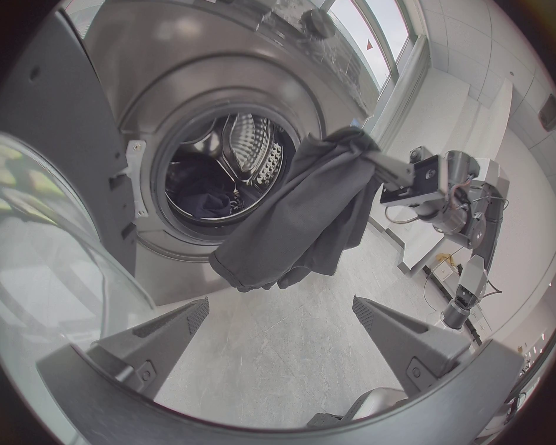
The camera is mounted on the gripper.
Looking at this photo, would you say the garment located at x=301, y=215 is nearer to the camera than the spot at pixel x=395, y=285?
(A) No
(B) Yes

B

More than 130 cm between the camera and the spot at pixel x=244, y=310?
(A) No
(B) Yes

A

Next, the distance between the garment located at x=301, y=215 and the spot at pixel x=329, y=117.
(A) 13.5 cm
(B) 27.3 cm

B

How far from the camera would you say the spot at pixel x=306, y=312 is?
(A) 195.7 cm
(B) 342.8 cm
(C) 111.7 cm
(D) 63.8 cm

D

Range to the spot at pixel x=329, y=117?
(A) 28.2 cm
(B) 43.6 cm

A

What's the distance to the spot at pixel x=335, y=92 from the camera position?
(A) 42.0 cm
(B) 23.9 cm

B

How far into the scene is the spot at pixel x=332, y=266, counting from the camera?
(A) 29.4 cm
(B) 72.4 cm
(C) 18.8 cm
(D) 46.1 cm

C

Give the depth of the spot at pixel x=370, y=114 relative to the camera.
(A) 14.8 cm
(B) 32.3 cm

B

